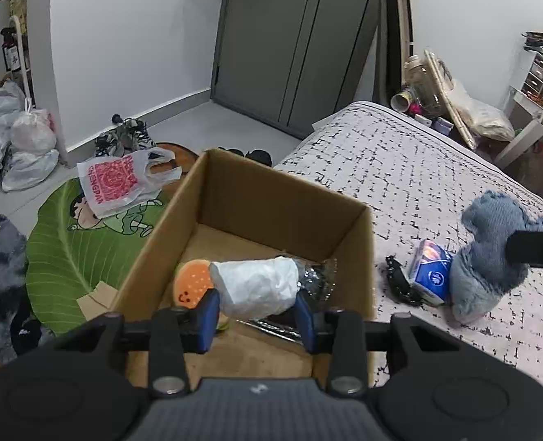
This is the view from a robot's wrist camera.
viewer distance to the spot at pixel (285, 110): 1.48 metres
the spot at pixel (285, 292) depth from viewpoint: 0.15 metres
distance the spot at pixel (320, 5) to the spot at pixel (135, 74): 0.86 metres
